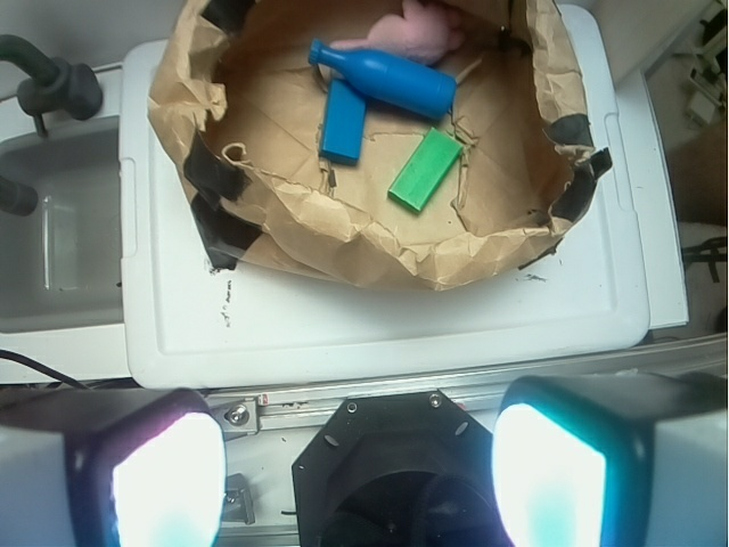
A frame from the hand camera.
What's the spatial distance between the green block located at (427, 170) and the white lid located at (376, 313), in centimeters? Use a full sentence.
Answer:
Between the green block located at (427, 170) and the white lid located at (376, 313), the distance is 11.7 cm.
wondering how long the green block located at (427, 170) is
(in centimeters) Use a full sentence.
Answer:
The object referred to as the green block located at (427, 170) is roughly 6.5 cm long.
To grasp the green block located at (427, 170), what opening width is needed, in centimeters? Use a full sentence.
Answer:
The real-world width of the green block located at (427, 170) is close to 3.0 cm.
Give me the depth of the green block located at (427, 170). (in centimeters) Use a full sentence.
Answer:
The green block located at (427, 170) sits 28.7 cm from the camera.
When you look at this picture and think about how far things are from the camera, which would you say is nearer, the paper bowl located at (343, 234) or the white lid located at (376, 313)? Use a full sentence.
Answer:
When the paper bowl located at (343, 234) and the white lid located at (376, 313) are compared by distance to the camera, the closer is the paper bowl.
